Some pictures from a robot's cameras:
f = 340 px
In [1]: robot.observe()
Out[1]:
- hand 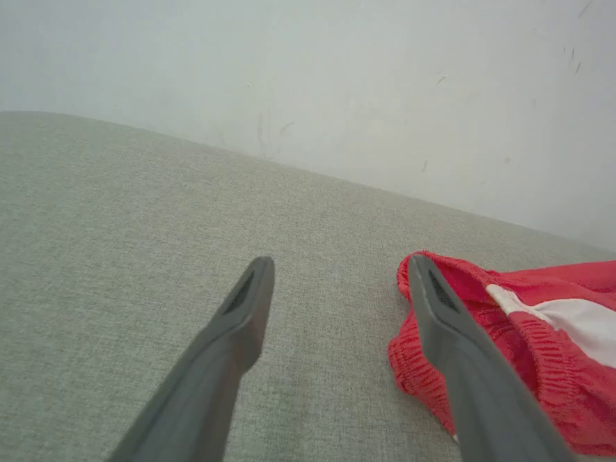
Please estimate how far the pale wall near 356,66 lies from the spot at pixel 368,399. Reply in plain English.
Straight-line distance, the pale wall near 356,66 to the spot at pixel 368,399: 43.1 cm.
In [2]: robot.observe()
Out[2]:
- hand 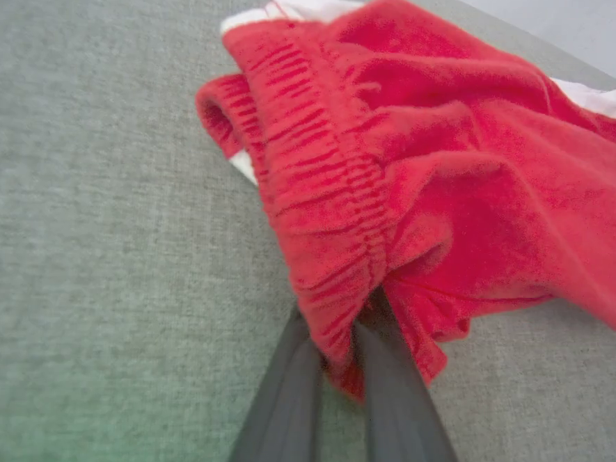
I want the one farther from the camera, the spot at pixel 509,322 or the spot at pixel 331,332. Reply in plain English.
In terms of distance to the camera, between the spot at pixel 509,322 and the spot at pixel 331,332 the larger belongs to the spot at pixel 509,322.
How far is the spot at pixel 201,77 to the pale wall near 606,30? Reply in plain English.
Measured in 3D, the distance from the spot at pixel 201,77 to the pale wall near 606,30 is 67.7 cm.
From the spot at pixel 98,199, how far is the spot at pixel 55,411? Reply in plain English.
As the crow flies, the spot at pixel 98,199 to the spot at pixel 55,411 is 4.9 cm.
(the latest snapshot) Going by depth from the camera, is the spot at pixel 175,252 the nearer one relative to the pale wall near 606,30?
yes
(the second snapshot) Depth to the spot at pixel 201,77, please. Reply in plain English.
Seen from the camera, the spot at pixel 201,77 lies at a depth of 12.1 cm.
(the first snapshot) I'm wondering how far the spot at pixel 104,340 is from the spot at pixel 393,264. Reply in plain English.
distance from the spot at pixel 393,264 to the spot at pixel 104,340 is roughly 18.3 cm
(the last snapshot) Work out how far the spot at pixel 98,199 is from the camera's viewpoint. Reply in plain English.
From the look of it, the spot at pixel 98,199 is 9.4 cm from the camera.
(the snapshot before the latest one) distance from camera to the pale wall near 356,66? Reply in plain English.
The image puts the pale wall near 356,66 at a depth of 46.4 cm.
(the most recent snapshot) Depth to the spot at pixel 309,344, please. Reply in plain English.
The range from the camera to the spot at pixel 309,344 is 7.2 cm.
